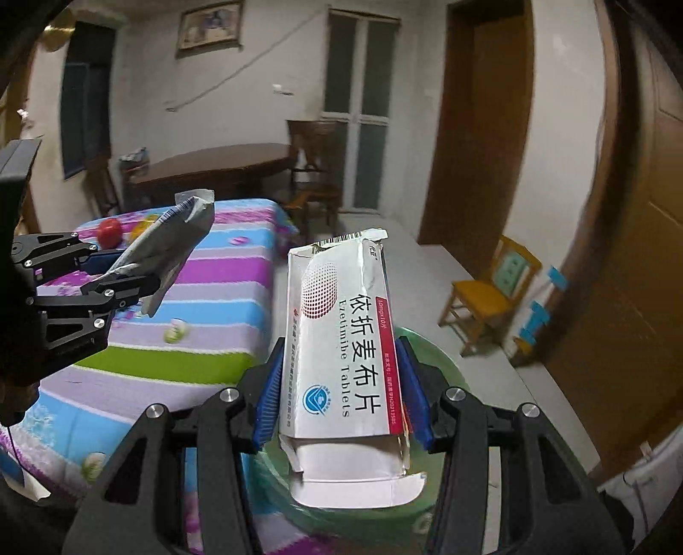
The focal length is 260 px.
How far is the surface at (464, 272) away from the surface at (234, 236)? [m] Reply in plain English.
The surface at (464, 272) and the surface at (234, 236) sit about 1.659 meters from each other.
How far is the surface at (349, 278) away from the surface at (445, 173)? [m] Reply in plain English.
The surface at (349, 278) and the surface at (445, 173) sit about 1.950 meters from each other.
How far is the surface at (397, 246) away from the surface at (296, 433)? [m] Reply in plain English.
The surface at (397, 246) and the surface at (296, 433) sit about 2.006 meters from each other.
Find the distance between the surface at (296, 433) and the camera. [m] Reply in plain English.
The distance between the lens and the surface at (296, 433) is 0.084 meters.
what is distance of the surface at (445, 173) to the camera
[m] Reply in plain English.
The surface at (445, 173) sits 1.730 meters from the camera.
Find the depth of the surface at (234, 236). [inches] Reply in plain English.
The camera sees the surface at (234, 236) at a depth of 18.9 inches.
